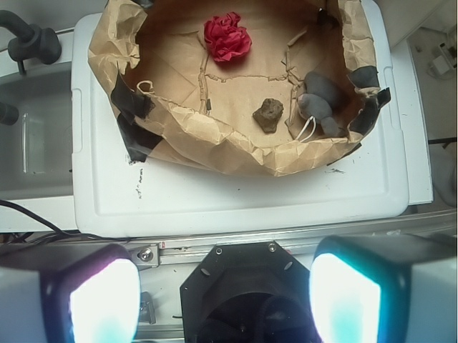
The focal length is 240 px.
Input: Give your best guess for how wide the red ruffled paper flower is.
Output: 0.047m
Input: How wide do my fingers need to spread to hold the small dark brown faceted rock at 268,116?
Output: 0.029m
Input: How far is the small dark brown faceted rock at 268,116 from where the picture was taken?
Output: 0.265m
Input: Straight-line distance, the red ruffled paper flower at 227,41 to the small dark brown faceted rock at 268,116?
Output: 0.097m
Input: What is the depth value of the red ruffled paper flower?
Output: 0.264m
